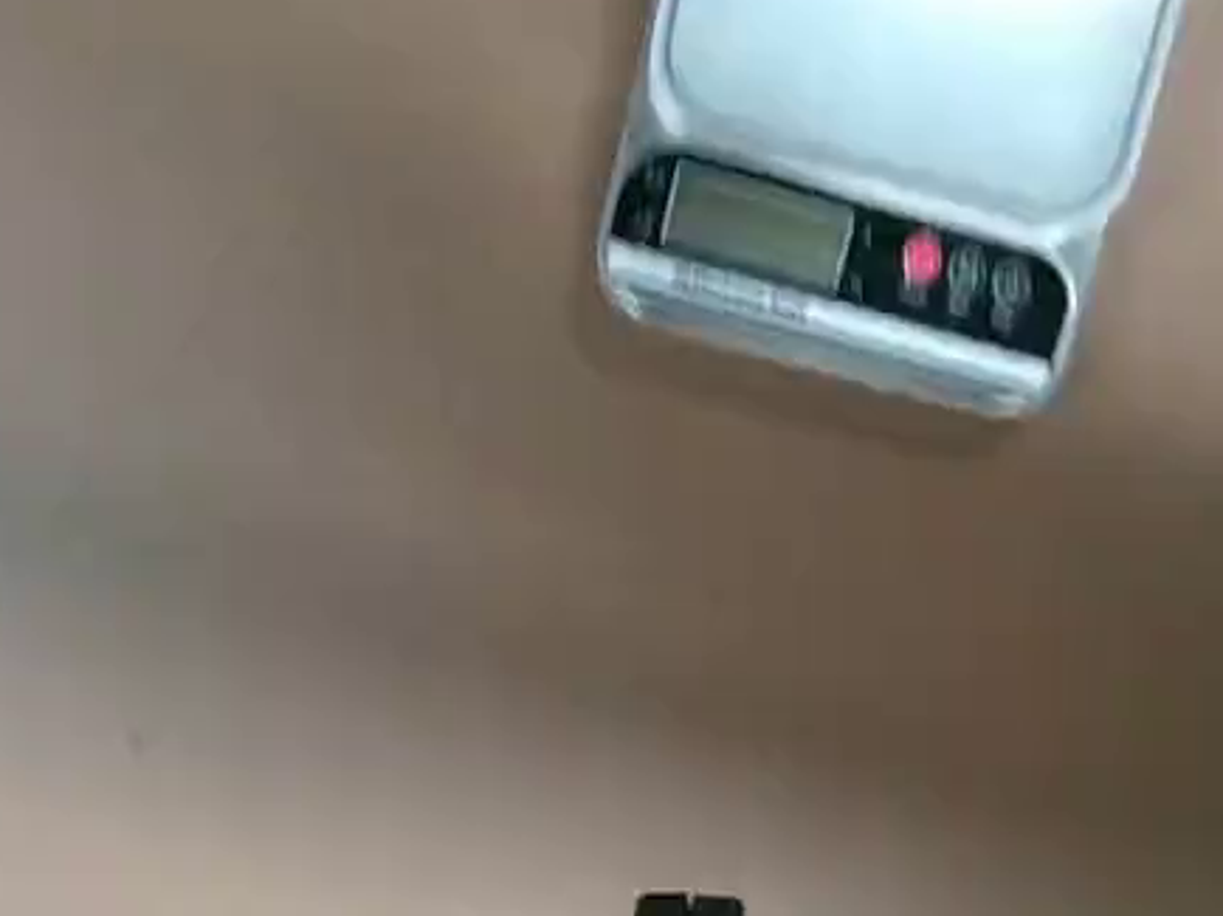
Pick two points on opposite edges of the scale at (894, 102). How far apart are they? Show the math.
Actual size ≈ 14.2 cm
Edges: (643, 52), (1133, 171)
Size in the image = √((1133 - 643)² + (171 - 52)²) = 504 px
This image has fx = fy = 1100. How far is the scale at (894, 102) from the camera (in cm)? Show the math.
Depth = focal length × actual size / size in the image = 1100 × 14.2 / 504 = 31.0 cm
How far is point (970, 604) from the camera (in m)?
0.370
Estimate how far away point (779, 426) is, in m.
0.354
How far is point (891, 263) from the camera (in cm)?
32.7
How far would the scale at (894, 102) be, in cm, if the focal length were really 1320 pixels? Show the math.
Depth = focal length × actual size / size in the image = 1320 × 14.2 / 504 = 37.2 cm
